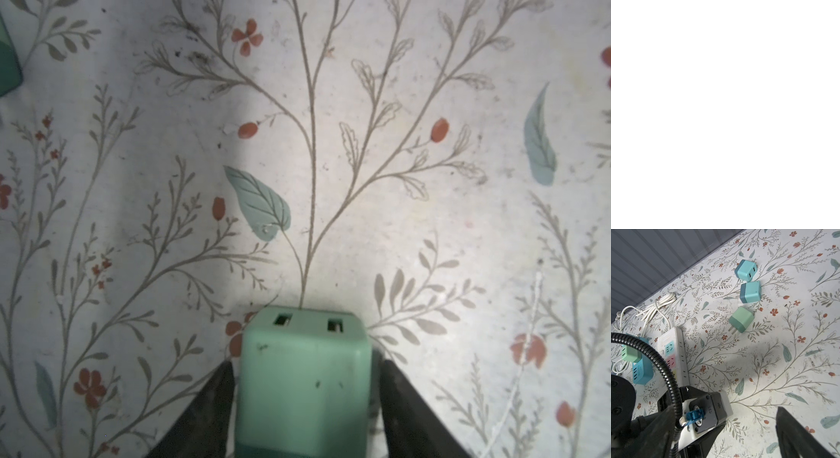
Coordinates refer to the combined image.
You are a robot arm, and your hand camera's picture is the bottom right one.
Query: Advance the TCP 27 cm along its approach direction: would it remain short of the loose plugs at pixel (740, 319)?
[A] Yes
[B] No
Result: B
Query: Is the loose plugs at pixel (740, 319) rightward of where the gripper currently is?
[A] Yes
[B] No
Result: A
